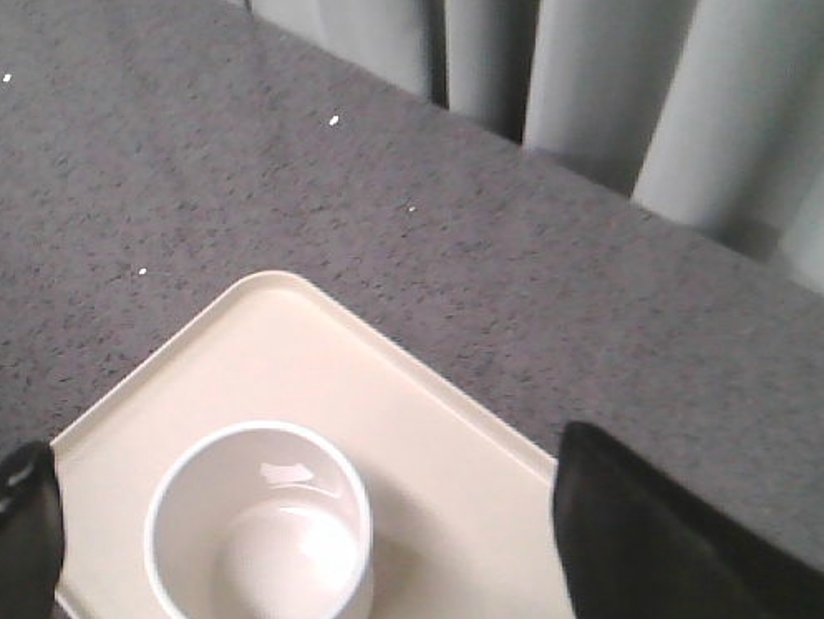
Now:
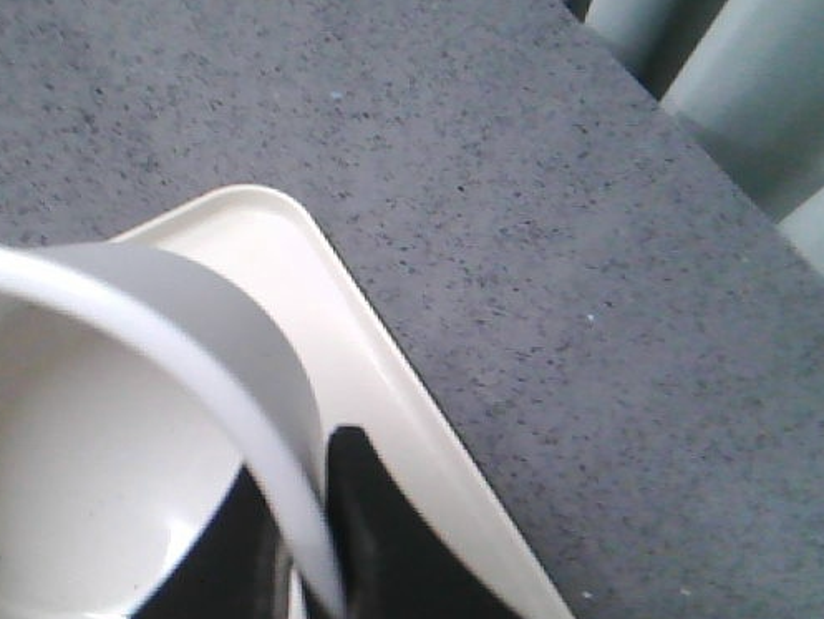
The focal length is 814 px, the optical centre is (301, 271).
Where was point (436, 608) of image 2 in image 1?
on the gripper
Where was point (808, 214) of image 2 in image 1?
[642, 182]
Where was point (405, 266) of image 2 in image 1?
[383, 296]
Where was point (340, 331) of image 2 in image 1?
[354, 351]
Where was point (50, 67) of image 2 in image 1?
[84, 243]
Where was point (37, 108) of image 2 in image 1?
[83, 273]
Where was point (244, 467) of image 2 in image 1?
moved
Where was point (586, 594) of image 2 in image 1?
hidden
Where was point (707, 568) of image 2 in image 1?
[661, 425]
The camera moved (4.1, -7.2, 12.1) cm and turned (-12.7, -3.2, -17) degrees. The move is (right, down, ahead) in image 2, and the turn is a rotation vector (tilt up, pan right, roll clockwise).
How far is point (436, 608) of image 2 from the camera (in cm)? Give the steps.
Same point in image 1: it moves with the camera, so can't triangulate
Depth ~ 7.1 cm
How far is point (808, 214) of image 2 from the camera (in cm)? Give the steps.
Same point in image 1: (642, 182)
Lens distortion: small
Without the rotation = (642, 182) rotated by (12.7, 3.2, 17) degrees = (749, 110)
Disparity in y = 110 - 214 = -104 px
Pixels from centre = 110 - 271 = -161 px
Depth = (focal length * move down - pixels from centre * move ahead) / disparity = (814 * (-7.2) - (-161) * 12.1) / (-104) = (-5860.8 - (-1948.1)) / (-104) = -3912.7 / (-104) = 37.6 cm
